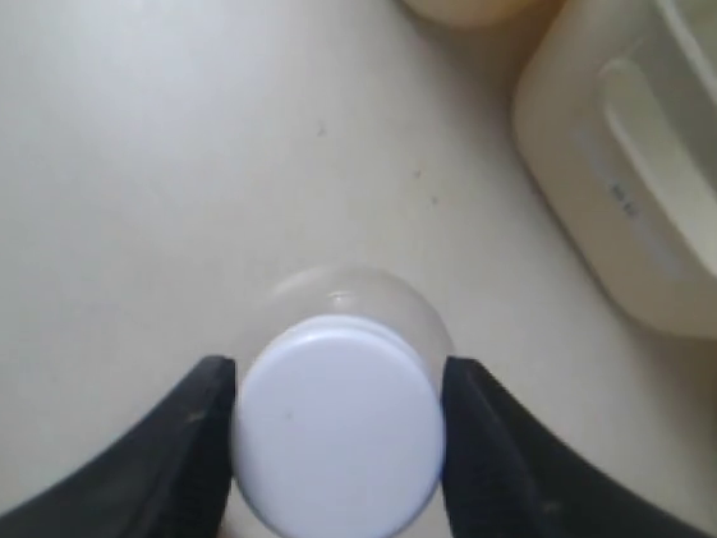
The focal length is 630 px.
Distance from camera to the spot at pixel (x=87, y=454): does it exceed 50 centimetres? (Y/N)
N
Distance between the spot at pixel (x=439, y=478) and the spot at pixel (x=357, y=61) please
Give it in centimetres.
26.0 centimetres
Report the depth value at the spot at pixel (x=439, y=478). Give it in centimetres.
7.9 centimetres
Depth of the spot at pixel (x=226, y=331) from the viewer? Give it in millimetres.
289 millimetres
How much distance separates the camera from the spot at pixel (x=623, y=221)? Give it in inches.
9.9 inches
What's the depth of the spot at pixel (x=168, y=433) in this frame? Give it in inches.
3.4 inches
